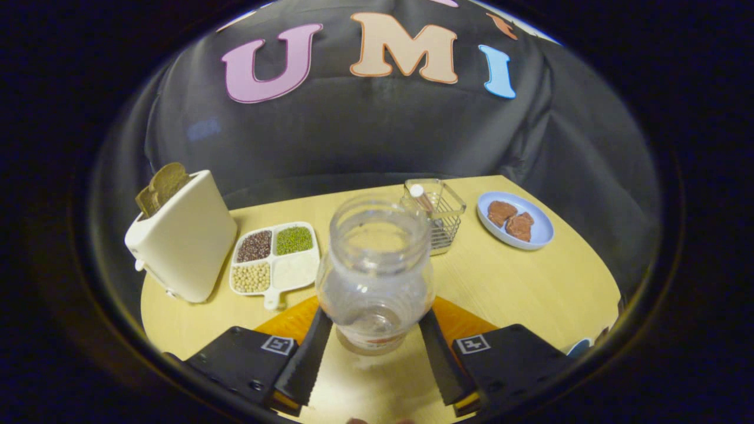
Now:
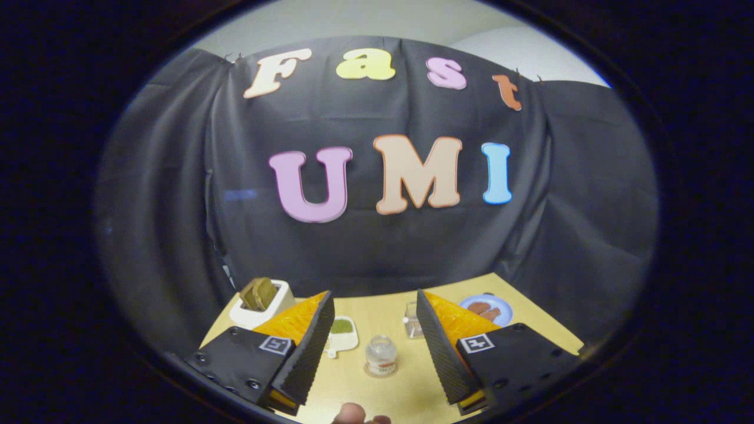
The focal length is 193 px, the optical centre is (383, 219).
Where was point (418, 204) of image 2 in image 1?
[406, 71]
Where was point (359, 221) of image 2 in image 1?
[326, 90]
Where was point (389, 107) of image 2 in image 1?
out of view
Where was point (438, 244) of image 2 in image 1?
[433, 129]
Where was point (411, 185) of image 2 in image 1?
[397, 53]
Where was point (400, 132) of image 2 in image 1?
[384, 12]
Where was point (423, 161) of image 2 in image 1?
[412, 36]
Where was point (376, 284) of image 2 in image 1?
[351, 184]
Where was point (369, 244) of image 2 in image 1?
[338, 123]
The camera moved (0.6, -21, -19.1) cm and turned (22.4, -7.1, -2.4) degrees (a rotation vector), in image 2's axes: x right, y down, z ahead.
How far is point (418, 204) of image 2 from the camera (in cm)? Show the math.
In image 1: (406, 71)
Lens distortion: too large to triangulate
Depth by eye ≈ 70.6 cm
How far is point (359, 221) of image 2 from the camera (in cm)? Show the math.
In image 1: (326, 90)
Lens distortion: too large to triangulate
Depth by eye ≈ 68.7 cm
